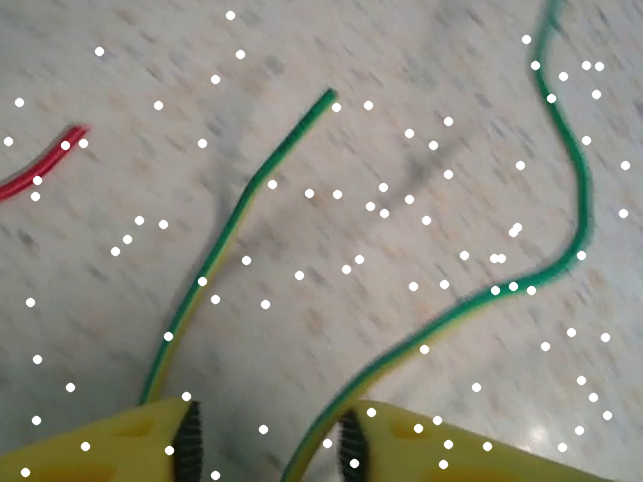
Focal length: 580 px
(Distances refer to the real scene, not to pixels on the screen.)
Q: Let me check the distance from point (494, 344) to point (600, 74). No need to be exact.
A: 8 cm.
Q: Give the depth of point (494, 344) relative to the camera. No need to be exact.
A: 13 cm.
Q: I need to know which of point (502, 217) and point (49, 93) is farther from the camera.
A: Point (502, 217).
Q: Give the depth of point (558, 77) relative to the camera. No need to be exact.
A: 15 cm.
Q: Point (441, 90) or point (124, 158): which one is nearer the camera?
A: Point (124, 158).
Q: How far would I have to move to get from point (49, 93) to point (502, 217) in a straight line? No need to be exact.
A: 10 cm.
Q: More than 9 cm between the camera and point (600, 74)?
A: Yes.
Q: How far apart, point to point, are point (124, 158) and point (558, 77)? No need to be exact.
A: 11 cm.
